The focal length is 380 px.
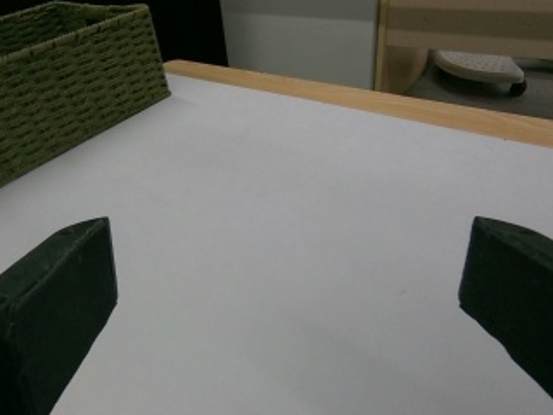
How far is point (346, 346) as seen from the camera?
22.4cm

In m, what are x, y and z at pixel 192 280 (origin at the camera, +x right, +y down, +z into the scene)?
(-0.062, 0.054, 0.272)

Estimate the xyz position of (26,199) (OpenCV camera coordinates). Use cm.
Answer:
(-26.1, -0.8, 37.5)

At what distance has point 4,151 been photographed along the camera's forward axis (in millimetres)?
390

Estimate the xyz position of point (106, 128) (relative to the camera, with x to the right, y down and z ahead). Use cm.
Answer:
(-22.4, -10.3, 47.9)

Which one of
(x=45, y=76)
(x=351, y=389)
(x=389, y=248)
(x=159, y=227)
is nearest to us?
(x=351, y=389)

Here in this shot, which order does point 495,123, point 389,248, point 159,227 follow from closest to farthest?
point 389,248
point 159,227
point 495,123

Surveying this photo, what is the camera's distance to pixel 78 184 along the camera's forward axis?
38.8 cm

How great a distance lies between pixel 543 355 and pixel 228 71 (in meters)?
0.64

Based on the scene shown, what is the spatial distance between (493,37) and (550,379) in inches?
56.91

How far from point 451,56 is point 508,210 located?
1723mm

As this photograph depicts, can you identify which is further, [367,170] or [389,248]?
[367,170]

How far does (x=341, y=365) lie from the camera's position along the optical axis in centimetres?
21.6

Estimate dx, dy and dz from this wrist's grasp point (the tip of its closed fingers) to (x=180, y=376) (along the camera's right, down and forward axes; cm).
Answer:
(-5.9, 9.3, 10.5)

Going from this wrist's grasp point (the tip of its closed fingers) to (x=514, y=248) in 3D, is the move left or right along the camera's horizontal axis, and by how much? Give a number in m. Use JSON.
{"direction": "right", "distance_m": 0.048}

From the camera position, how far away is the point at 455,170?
13.46 inches

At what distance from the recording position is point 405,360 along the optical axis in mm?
215

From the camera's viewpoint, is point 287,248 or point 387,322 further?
point 287,248

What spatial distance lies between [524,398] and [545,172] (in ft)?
0.68

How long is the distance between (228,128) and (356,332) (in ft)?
0.96

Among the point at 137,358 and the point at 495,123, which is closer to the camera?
the point at 137,358

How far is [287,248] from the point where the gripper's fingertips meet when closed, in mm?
178

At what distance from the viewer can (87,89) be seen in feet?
1.45

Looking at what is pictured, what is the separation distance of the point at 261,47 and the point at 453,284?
65.49 inches

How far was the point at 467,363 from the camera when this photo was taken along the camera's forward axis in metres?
0.21

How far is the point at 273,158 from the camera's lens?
0.39 metres

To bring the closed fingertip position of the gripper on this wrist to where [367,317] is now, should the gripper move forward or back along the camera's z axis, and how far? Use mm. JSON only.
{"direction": "forward", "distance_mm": 126}
